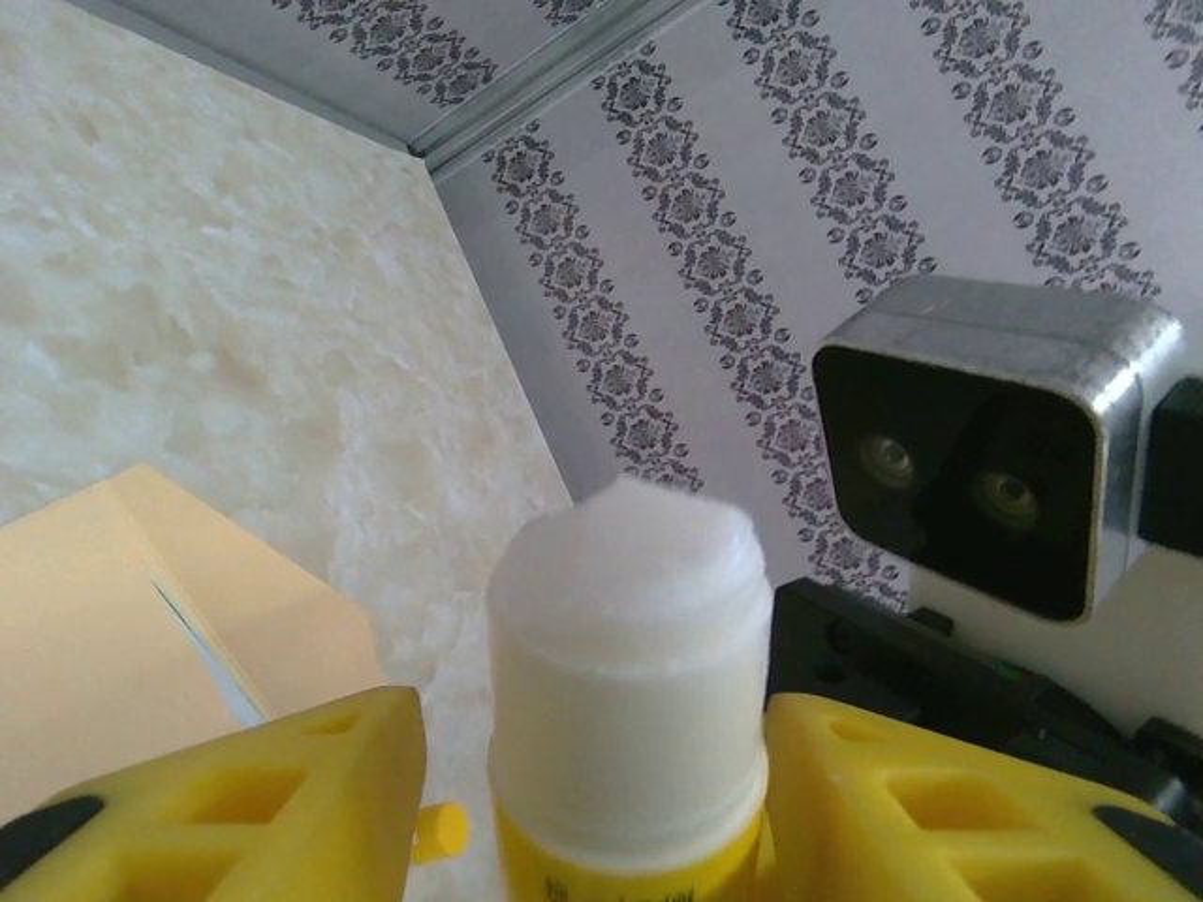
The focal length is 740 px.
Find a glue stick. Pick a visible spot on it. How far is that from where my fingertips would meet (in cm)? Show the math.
Where the fingertips would meet: pixel (595, 727), depth: about 9.4 cm
Glue stick: pixel (630, 698), depth: about 5.3 cm
Forward = object depth - fingertip depth = 5.3 - 9.4 = -4.1 cm
Right of the fingertips: about 0.2 cm
Down from the fingertips: about -1.7 cm
Straight-line distance = sqrt(forward^2 + right^2 + down^2) = sqrt((-4.1)^2 + 0.2^2 + (-1.7)^2) = 4.4 cm
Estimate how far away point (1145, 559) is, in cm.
10.7
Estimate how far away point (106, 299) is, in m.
0.340
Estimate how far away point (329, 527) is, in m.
0.409
